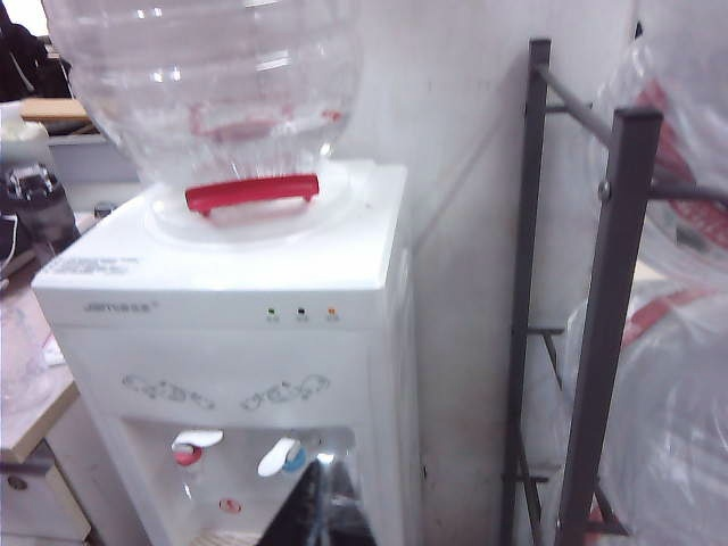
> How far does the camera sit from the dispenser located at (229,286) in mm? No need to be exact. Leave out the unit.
405
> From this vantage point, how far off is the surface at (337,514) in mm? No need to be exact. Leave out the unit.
82
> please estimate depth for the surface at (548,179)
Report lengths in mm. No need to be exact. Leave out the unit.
630
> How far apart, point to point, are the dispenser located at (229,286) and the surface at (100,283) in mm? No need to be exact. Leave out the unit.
109
